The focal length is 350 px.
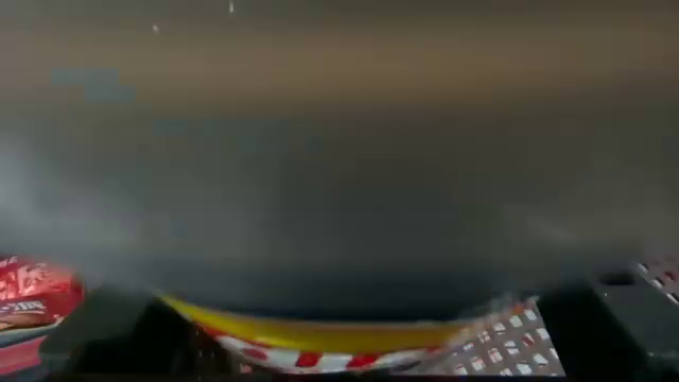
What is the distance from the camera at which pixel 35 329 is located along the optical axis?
0.43m

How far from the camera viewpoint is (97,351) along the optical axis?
63 millimetres

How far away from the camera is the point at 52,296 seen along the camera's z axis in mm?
400

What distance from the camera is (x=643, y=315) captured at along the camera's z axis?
0.227 feet

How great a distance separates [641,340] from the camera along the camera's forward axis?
6.5 cm

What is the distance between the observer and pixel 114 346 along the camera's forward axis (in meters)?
0.06
